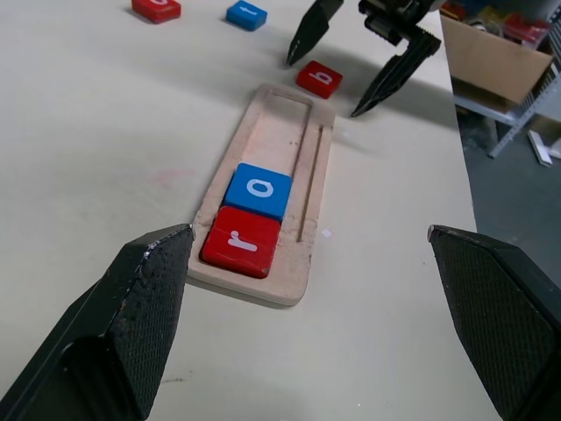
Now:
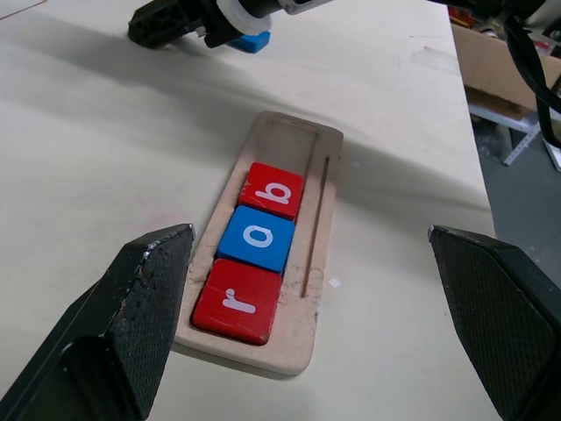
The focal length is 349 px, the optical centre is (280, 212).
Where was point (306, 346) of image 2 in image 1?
[301, 281]
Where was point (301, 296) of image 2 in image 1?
[297, 241]
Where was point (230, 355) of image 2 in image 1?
[234, 286]
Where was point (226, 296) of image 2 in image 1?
[231, 237]
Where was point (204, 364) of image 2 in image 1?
[212, 294]
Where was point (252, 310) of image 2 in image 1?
[254, 248]
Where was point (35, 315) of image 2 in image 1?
[60, 249]
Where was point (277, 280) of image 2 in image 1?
[276, 225]
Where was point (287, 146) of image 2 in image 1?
[284, 115]
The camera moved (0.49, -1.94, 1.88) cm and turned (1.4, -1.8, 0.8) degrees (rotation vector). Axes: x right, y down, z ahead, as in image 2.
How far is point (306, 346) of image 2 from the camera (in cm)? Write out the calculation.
In image 1: (301, 281)
Lens distortion: small
Corrected for the turn = (301, 281) rotated by (-1.4, 1.8, -0.8) degrees = (313, 290)
Shift in y = 290 − 346 = -56 px
Pixels from centre = 290 − 212 = 78 px
Depth = (focal length × move down − pixels from centre × move ahead) / shift = (349 × (-1.94) − 78 × 1.88) / (-56) = (-677.06 − 146.64) / (-56) = -823.7 / (-56) = 14.7 cm
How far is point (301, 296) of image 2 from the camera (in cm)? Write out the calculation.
In image 1: (297, 241)
Lens distortion: small
Corrected for the turn = (297, 241) rotated by (-1.4, 1.8, -0.8) degrees = (309, 249)
Shift in y = 249 − 296 = -47 px
Pixels from centre = 249 − 212 = 37 px
Depth = (focal length × move down − pixels from centre × move ahead) / shift = (349 × (-1.94) − 37 × 1.88) / (-47) = (-677.06 − 69.56) / (-47) = -746.62 / (-47) = 15.9 cm
